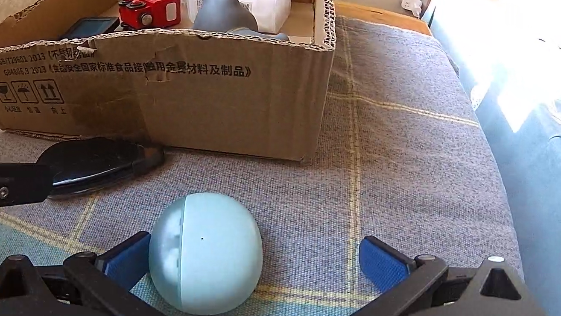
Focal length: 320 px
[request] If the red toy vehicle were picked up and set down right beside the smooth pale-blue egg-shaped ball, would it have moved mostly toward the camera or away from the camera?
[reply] toward the camera
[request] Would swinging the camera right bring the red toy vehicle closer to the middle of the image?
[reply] no
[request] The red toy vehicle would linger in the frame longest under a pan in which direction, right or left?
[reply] left
